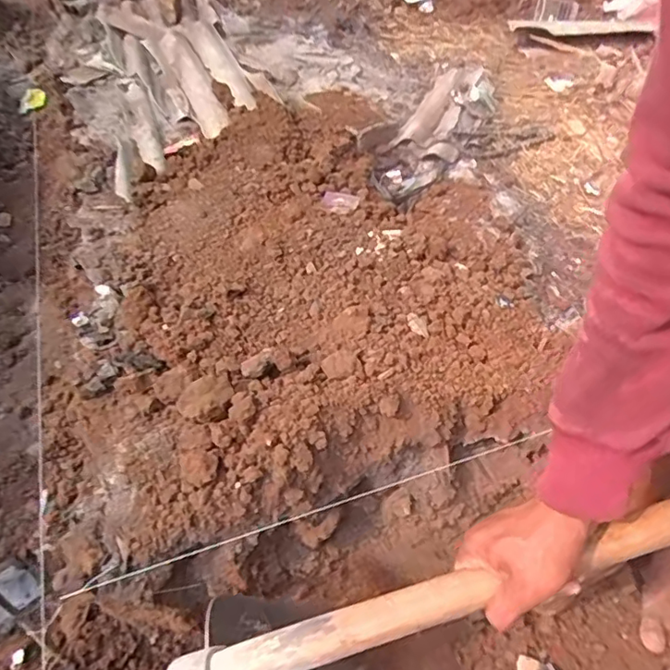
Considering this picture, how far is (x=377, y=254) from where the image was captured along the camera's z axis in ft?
2.812

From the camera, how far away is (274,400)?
2.259ft

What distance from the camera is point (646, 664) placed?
0.709 meters

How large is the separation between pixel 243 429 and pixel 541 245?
62.3 cm

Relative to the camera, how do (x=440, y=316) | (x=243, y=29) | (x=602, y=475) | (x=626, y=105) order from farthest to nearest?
(x=243, y=29)
(x=626, y=105)
(x=440, y=316)
(x=602, y=475)

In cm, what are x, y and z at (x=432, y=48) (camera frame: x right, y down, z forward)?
(27.2, -79.6, 149.1)

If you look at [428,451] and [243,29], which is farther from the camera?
[243,29]

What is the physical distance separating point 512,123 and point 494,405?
0.795 metres

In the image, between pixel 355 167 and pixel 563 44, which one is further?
pixel 563 44

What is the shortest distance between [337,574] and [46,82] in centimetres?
161.1

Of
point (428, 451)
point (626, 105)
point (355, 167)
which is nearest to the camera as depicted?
point (428, 451)

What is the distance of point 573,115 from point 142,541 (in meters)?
1.247

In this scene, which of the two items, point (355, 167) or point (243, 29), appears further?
point (243, 29)

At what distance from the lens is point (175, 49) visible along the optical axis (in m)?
1.313

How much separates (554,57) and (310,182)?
0.952 m

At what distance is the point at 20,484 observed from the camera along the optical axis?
36.83 inches

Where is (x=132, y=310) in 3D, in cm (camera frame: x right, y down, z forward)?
(-30.1, -3.6, 81.9)

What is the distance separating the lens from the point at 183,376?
2.417 feet

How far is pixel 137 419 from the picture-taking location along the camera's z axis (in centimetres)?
73.6

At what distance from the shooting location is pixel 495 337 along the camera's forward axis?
798mm

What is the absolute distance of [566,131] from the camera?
121.4 centimetres

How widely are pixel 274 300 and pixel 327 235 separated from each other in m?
0.139

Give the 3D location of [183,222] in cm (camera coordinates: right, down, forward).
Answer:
(-26.3, -19.6, 94.8)
